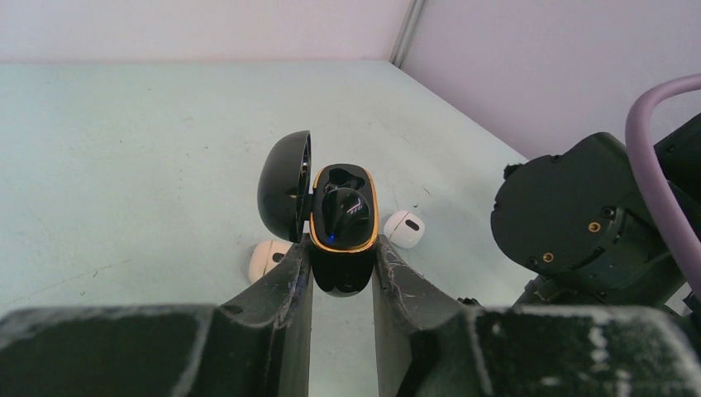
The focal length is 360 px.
pixel (212, 280) depth value: 33.1 cm
pixel (580, 174) camera depth: 15.6 cm
pixel (506, 135) distance from lens: 78.9 cm
shallower of pixel (137, 83) and pixel (243, 203): Pixel (243, 203)
viewer distance to pixel (411, 221): 43.7 cm
viewer distance to pixel (78, 255): 31.1 cm
